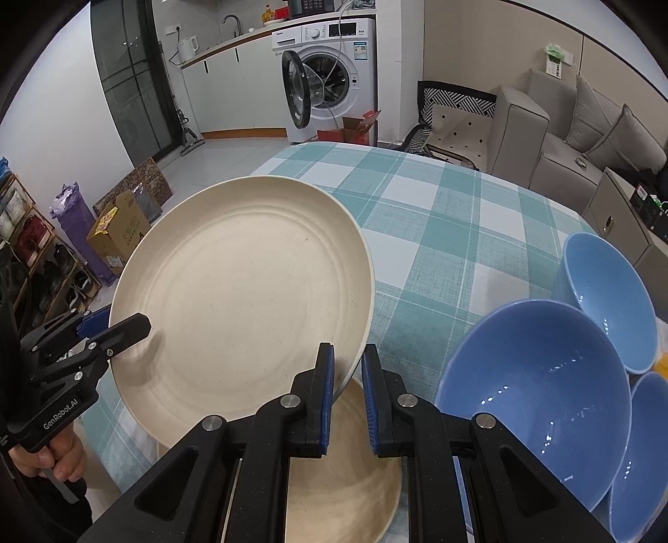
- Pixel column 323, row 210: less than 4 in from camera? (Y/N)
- N.
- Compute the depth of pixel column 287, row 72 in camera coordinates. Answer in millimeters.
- Its depth is about 1026 mm.
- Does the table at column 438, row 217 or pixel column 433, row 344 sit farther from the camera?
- My answer is the table at column 438, row 217.
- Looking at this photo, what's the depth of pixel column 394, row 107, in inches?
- Roughly 43.1 in.
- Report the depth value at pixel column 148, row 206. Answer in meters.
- 1.118 m or so.
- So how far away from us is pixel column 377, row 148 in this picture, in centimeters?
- Approximately 46.4 cm.
